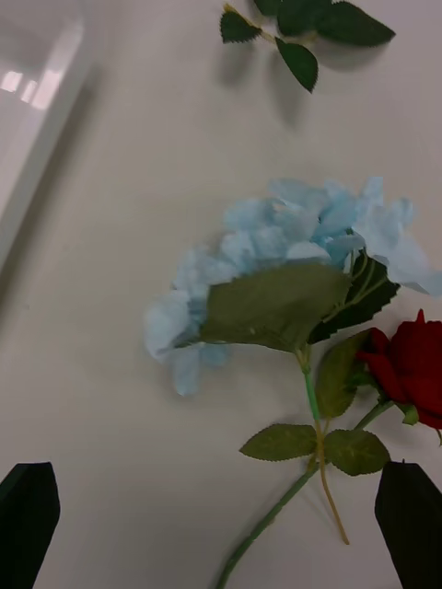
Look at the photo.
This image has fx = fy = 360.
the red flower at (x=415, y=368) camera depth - 24.3 centimeters
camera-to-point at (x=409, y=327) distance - 26.4 centimeters
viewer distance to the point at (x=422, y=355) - 24.5 centimeters
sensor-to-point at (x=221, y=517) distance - 27.9 centimeters
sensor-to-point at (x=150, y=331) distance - 25.8 centimeters
